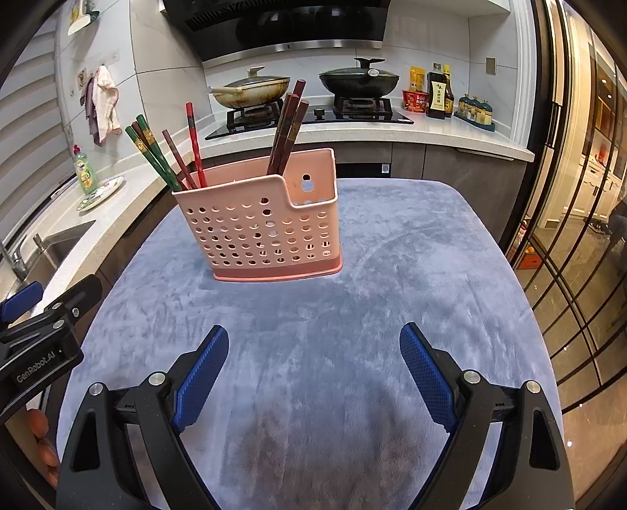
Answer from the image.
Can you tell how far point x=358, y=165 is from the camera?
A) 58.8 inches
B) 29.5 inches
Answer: B)
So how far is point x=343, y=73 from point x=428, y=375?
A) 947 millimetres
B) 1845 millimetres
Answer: A)
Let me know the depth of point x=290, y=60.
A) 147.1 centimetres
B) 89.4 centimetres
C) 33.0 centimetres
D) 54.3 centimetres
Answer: B)
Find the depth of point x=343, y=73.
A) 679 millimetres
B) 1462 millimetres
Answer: A)
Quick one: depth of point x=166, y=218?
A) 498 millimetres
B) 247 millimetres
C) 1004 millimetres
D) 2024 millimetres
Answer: A)
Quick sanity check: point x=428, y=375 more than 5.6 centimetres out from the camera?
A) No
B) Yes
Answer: B)
